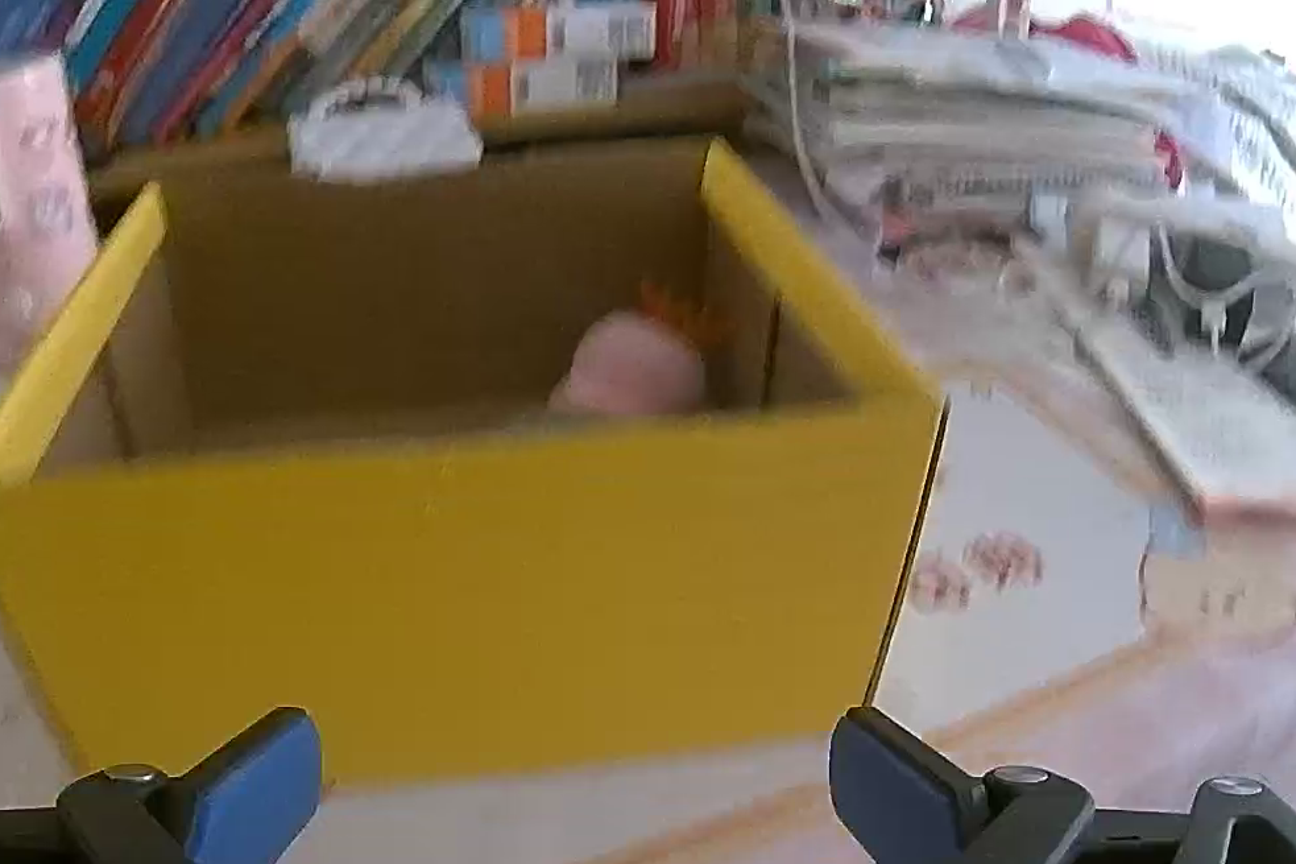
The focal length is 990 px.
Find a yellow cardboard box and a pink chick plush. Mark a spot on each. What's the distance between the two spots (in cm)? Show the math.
Yellow cardboard box: at (278, 461), depth ≈ 20.1 cm
Pink chick plush: at (630, 366), depth ≈ 36.4 cm
Offset across the image ≈ 9.3 cm
Depth offset = 36.4 − 20.1 = 16.3 cm
Distance = √(offset across the image² + depth offset²) = √(9.3² + 16.3²) = 18.8 cm
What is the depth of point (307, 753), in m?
0.120
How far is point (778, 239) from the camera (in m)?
0.321
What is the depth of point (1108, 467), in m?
0.405
